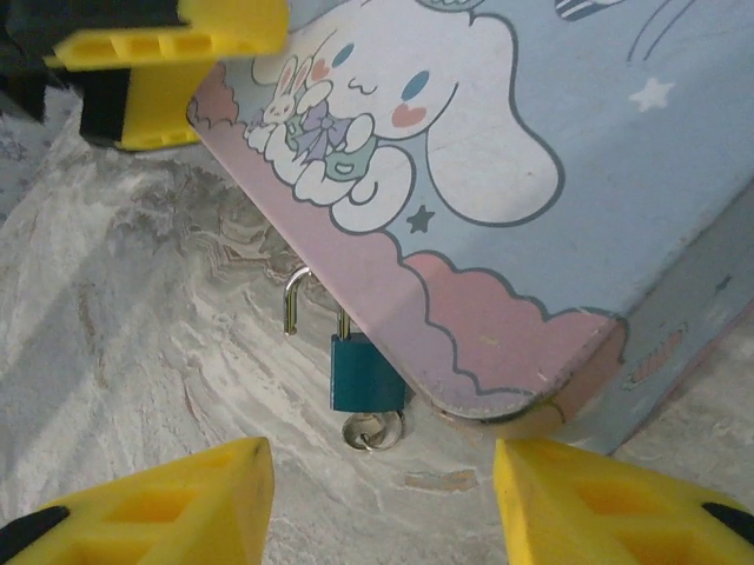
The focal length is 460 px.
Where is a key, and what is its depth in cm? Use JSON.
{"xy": [371, 432], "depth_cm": 16.0}
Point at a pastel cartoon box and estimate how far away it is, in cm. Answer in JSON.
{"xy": [507, 154], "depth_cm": 8.2}
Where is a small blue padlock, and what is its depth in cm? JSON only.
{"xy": [366, 374], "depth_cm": 14.2}
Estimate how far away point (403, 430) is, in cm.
15.4
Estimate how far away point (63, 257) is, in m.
0.40
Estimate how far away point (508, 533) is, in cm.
8.7
